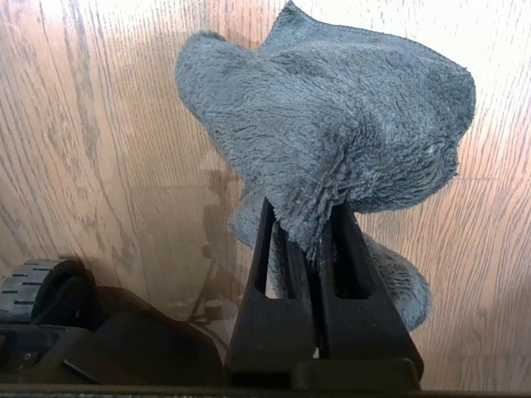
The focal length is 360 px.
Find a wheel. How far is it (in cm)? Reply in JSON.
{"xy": [36, 285], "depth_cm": 45.0}
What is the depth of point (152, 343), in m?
0.472
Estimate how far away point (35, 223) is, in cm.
52.5
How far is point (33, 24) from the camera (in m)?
0.427
